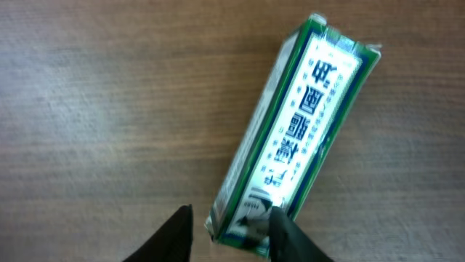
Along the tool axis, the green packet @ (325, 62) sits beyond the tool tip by 19 millimeters.
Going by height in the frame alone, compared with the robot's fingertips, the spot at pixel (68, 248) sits lower.
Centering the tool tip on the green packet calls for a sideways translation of 36 millimeters right.
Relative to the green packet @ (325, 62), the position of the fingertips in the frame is lower.
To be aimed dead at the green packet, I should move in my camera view up.
